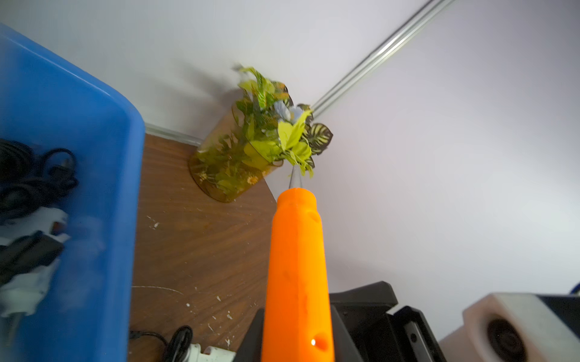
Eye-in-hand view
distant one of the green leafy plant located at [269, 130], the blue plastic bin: the green leafy plant
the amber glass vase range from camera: 17.6 in
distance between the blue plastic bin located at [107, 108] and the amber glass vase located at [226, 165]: 8.7 in
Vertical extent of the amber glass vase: 5.5 in
